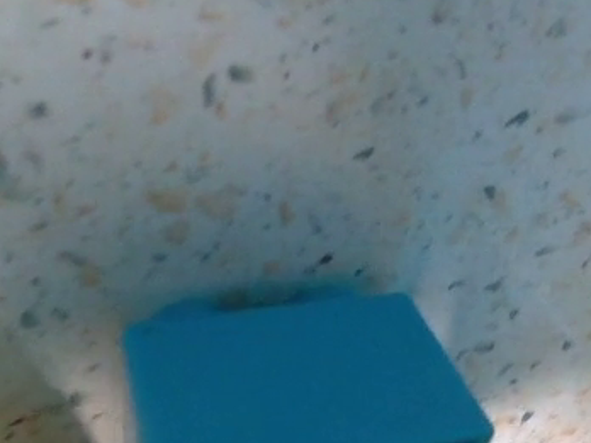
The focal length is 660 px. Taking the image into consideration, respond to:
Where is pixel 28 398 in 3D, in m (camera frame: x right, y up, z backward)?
(-0.030, -0.020, -0.072)

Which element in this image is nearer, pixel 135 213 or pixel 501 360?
pixel 135 213

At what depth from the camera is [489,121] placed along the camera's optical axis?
69 millimetres

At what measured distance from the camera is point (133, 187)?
0.060 metres

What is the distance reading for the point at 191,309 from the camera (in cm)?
7.2

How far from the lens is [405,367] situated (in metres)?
0.064

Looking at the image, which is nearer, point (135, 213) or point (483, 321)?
point (135, 213)

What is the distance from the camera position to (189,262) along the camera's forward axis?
6.8 cm

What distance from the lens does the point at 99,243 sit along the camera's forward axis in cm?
6.3

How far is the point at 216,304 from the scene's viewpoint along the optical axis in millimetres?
72

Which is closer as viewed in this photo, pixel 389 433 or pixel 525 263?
pixel 389 433

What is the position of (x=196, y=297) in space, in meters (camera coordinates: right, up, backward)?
(-0.011, -0.008, -0.071)

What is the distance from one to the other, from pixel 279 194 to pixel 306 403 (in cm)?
2.0

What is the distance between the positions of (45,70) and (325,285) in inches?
1.52

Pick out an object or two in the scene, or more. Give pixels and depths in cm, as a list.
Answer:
- blue lego [291,431]: 5.9 cm

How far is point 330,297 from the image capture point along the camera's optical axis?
3.06 inches

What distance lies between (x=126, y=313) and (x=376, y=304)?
0.027 metres

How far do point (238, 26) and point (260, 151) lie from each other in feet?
0.040
